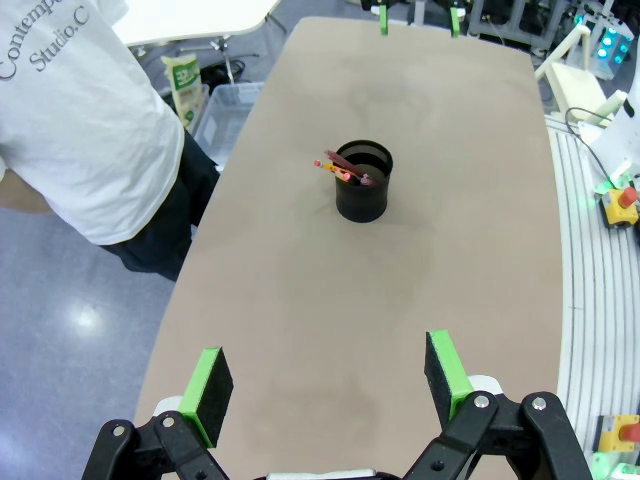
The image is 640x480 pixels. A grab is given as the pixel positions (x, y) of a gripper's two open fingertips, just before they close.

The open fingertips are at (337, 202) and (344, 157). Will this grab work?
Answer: Yes

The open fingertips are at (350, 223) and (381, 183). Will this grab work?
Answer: No

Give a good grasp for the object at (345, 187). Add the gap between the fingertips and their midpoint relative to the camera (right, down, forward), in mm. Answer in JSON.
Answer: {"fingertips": [[332, 194], [375, 170]], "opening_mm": 73, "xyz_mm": [46, -90, 491]}

